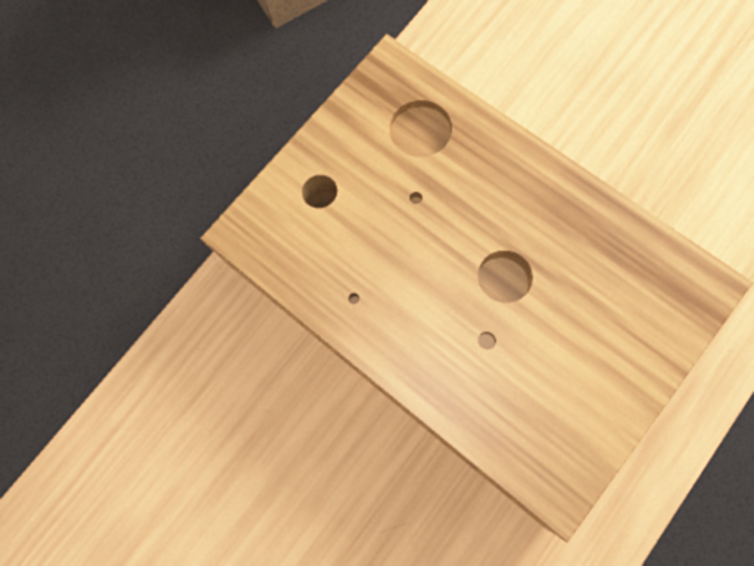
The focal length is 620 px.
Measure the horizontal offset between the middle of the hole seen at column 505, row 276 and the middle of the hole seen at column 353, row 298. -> 2.4 in
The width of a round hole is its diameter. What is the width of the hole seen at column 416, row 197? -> 0.2 in
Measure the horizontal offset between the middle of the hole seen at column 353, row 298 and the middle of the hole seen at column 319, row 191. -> 1.9 in
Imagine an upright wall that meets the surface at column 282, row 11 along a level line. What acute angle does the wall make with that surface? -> 0°
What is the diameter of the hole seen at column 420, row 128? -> 1.1 in
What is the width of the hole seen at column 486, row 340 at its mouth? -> 0.3 in
